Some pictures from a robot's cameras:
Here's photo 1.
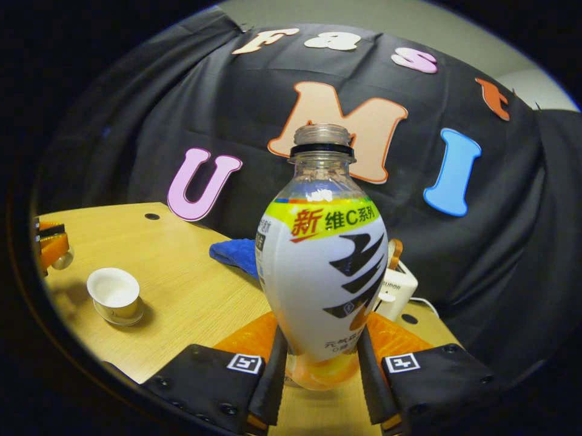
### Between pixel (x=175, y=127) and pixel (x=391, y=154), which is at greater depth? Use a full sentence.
Measured from the camera, the farther of pixel (x=175, y=127) and pixel (x=391, y=154) is pixel (x=175, y=127).

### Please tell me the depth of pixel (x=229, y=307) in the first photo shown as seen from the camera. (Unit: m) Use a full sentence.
Relative to the camera, pixel (x=229, y=307) in the first photo shown sits at a depth of 0.335 meters.

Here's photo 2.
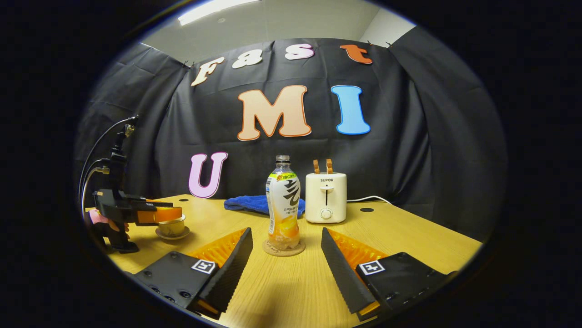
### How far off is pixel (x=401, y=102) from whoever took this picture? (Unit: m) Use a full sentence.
Along the camera's viewing axis, pixel (x=401, y=102) is 0.535 meters out.

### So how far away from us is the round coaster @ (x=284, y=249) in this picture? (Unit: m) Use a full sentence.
The round coaster @ (x=284, y=249) sits 0.261 meters from the camera.

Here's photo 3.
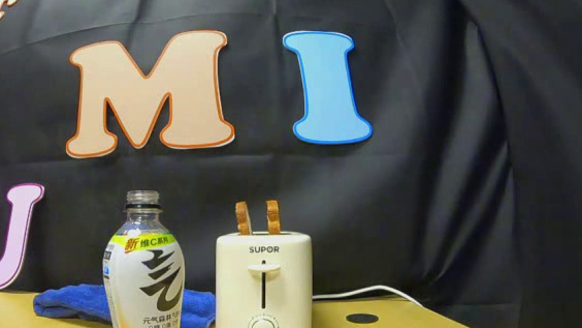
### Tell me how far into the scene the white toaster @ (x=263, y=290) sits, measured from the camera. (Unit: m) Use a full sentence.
In camera coordinates, the white toaster @ (x=263, y=290) has a depth of 0.377 meters.

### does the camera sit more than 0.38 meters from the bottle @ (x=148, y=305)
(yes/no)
no

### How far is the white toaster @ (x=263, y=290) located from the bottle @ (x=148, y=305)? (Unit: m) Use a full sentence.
Measured in 3D, the distance from the white toaster @ (x=263, y=290) to the bottle @ (x=148, y=305) is 0.199 meters.

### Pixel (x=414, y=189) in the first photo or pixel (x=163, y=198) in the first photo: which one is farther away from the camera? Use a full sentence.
Between pixel (x=163, y=198) in the first photo and pixel (x=414, y=189) in the first photo, the one that lies farther from the camera is pixel (x=163, y=198) in the first photo.

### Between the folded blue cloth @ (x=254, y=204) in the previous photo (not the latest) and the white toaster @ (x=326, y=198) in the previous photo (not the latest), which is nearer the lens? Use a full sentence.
Between the white toaster @ (x=326, y=198) in the previous photo (not the latest) and the folded blue cloth @ (x=254, y=204) in the previous photo (not the latest), the lens is nearest to the white toaster.

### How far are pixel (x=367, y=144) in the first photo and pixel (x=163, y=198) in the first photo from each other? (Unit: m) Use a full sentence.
The real-world distance between pixel (x=367, y=144) in the first photo and pixel (x=163, y=198) in the first photo is approximately 0.871 meters.

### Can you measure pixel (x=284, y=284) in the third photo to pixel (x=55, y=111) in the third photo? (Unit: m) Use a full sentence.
Pixel (x=284, y=284) in the third photo and pixel (x=55, y=111) in the third photo sit about 0.728 meters from each other.

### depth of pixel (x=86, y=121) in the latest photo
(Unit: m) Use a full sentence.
The camera is separated from pixel (x=86, y=121) in the latest photo by 0.675 meters.

